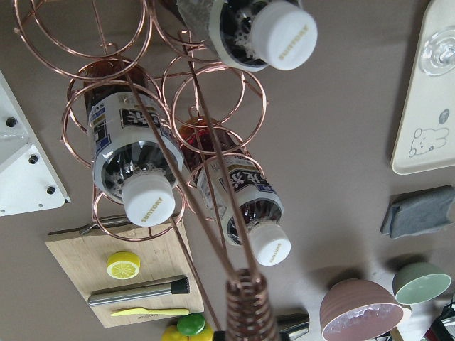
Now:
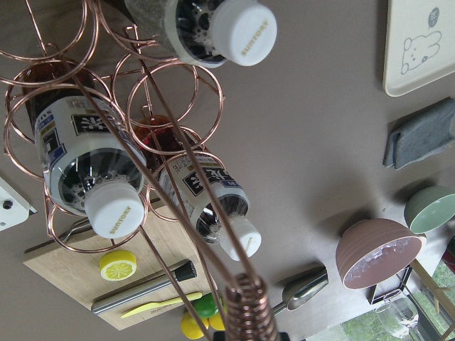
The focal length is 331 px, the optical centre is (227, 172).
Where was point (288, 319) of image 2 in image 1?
out of view
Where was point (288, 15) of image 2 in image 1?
[320, 91]
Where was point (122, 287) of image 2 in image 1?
[120, 286]
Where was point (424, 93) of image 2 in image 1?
[427, 177]
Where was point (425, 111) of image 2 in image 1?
[426, 193]
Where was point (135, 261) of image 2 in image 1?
[139, 265]
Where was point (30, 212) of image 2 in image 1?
[66, 200]
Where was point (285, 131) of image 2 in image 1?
[297, 182]
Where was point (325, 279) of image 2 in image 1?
[306, 327]
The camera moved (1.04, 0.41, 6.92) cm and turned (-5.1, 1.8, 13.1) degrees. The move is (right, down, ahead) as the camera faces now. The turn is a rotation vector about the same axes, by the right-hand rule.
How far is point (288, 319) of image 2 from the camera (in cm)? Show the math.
Same point in image 1: out of view, so can't triangulate
Depth ≈ 105.5 cm
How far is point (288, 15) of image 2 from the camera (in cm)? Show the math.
Same point in image 1: (320, 91)
Lens distortion: small
With the camera's turn undone = (320, 91) rotated by (5.1, -1.8, -13.1) degrees = (287, 42)
Parallax in y = 42 - 15 = 27 px
Pixels from centre = 42 - 172 = -130 px
Depth = (focal length · move down - pixels from centre · move ahead) / parallax = (331 · 0.41 - (-130) · 6.92) / 27 = (135.71 - (-899.6)) / 27 = 1035.31 / 27 = 38.3 cm
